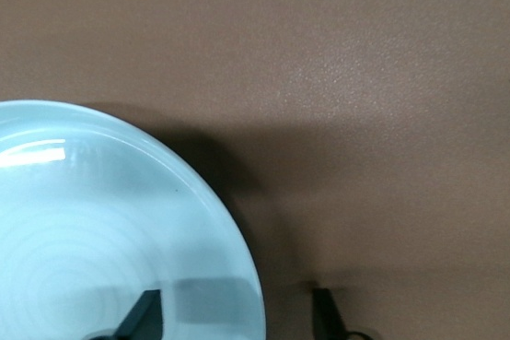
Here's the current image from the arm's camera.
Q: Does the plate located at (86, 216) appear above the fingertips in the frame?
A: Yes.
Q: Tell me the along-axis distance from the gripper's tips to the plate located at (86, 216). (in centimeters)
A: Approximately 0.6 cm.
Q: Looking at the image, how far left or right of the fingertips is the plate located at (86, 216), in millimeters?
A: Left: 70 mm.
